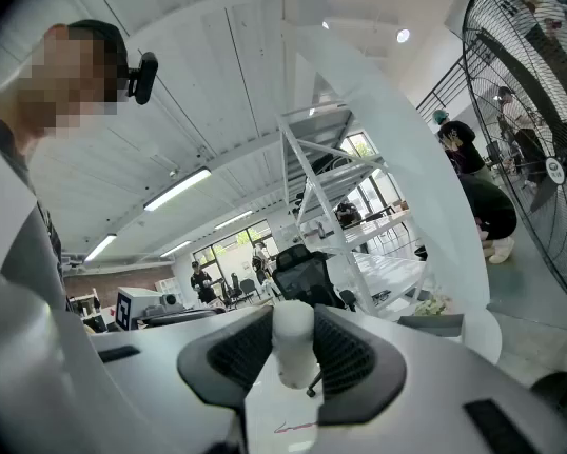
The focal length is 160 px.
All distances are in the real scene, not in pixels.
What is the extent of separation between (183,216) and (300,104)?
3765 mm

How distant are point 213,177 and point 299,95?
2.202 m

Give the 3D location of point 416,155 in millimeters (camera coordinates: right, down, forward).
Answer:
(637, -353, 581)

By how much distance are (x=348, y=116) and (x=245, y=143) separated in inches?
77.17

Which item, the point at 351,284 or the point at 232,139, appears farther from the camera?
the point at 232,139

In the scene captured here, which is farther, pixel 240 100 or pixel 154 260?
pixel 154 260

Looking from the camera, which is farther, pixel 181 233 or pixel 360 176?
pixel 181 233

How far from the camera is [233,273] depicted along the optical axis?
15.603ft

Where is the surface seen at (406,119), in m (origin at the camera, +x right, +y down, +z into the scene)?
(0.630, -0.572, 0.599)

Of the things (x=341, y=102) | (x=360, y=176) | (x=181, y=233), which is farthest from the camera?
(x=181, y=233)

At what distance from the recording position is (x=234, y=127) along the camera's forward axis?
6.886 ft

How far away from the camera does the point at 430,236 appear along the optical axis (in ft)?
2.151

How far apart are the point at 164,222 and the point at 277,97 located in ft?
12.701

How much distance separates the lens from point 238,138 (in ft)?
7.697

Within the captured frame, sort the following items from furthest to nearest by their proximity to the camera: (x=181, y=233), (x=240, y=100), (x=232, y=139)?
(x=181, y=233), (x=232, y=139), (x=240, y=100)

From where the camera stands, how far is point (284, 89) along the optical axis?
171.7cm

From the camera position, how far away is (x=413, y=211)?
72.4cm

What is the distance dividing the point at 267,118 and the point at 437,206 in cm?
243.4

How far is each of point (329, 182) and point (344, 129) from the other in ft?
1.968

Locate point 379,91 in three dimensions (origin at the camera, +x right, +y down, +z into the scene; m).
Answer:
(0.508, -0.750, 0.618)

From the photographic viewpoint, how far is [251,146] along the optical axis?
253.6 cm

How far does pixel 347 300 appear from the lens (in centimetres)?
100.2

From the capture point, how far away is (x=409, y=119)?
59.8 centimetres
